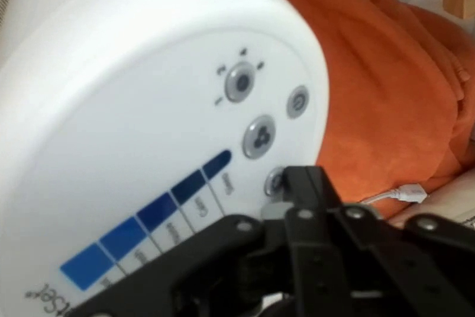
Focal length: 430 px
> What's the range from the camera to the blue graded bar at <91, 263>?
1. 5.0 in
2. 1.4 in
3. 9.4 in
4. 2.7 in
1. 5.0 in
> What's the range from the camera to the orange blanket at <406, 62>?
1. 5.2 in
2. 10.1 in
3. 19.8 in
3. 19.8 in
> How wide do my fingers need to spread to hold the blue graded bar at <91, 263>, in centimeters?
1.2 cm.
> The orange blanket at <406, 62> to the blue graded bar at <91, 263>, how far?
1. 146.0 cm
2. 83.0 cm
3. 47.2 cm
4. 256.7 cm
3. 47.2 cm
